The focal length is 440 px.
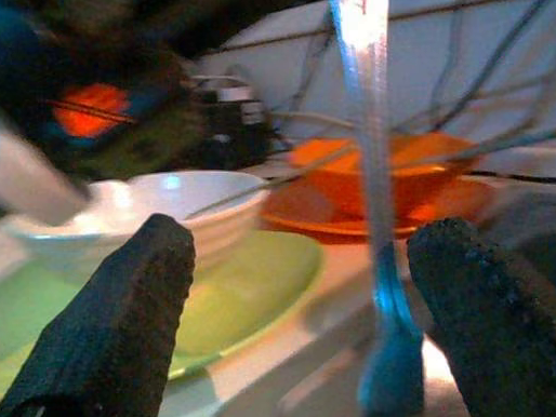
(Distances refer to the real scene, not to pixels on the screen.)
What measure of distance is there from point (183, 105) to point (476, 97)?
1.583ft

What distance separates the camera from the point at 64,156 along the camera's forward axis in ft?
0.30

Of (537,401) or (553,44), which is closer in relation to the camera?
(537,401)

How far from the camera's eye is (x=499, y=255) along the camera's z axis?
0.253 feet

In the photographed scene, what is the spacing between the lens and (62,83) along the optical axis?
3.41 inches

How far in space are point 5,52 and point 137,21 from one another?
0.03 meters

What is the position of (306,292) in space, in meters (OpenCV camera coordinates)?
(0.016, 0.048, 0.250)

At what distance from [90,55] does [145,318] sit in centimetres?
5.4

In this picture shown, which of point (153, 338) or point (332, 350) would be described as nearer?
point (153, 338)

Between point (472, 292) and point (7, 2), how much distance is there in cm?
10.3

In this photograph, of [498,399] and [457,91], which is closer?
[498,399]

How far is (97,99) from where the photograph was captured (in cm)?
8.8

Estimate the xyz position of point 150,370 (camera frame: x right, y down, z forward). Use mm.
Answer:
(-21, 27, 71)

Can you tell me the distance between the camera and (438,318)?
0.09 metres

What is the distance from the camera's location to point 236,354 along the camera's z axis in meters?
0.22

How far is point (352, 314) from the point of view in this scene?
9.86 inches

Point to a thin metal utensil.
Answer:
(363, 80)

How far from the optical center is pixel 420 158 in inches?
17.93
